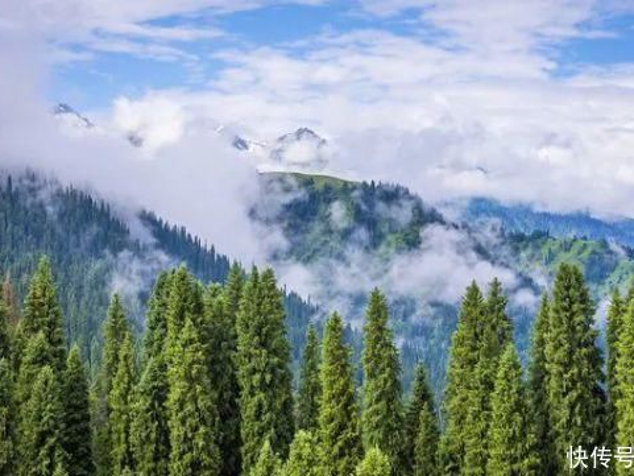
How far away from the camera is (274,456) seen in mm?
79607

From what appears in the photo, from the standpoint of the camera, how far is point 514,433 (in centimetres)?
7895

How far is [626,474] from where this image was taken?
78109mm

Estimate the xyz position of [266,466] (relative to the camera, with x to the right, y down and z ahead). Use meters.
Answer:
(-3.83, 17.41, 74.87)

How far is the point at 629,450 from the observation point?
78724mm

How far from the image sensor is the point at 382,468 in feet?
215

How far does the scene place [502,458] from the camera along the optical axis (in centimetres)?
7891

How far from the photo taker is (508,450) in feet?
258

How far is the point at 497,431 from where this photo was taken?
79.1 m

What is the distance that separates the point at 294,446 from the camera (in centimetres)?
7206
